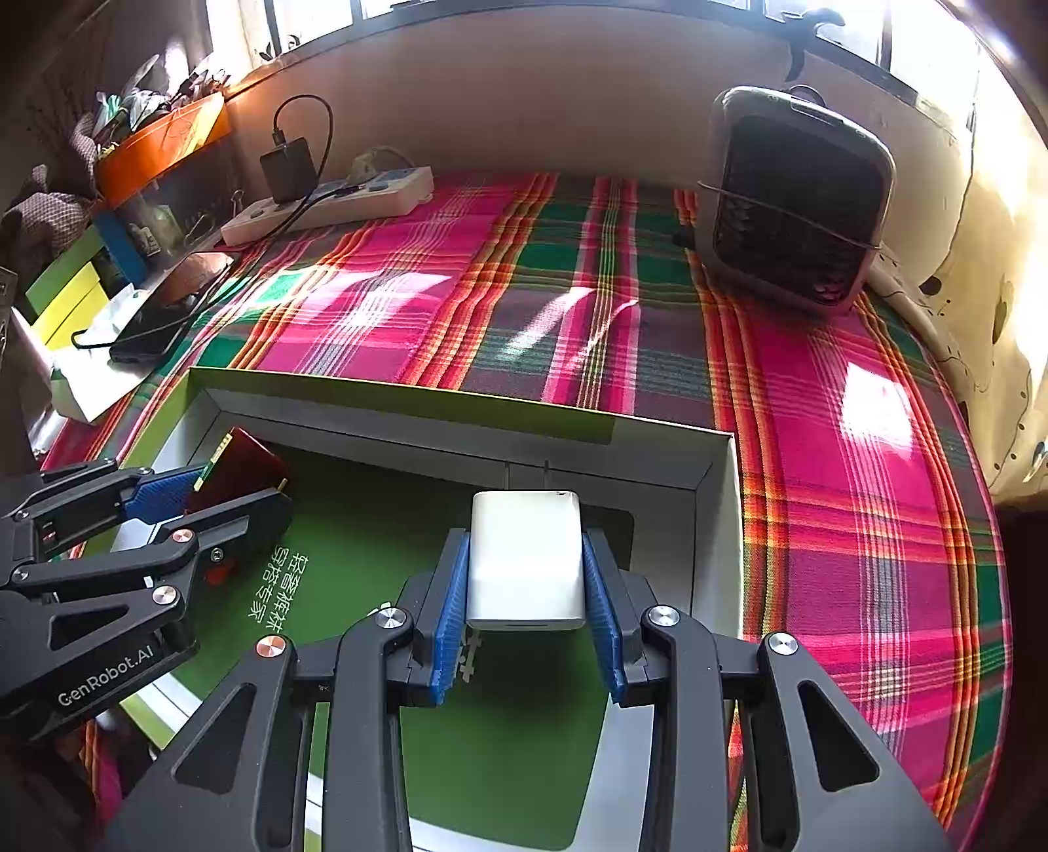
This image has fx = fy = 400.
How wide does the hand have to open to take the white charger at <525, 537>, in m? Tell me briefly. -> Around 0.030 m across.
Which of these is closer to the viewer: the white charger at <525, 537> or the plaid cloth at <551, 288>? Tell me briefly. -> It's the white charger.
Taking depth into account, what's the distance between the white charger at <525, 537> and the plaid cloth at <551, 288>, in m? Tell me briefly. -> Just about 0.155 m.
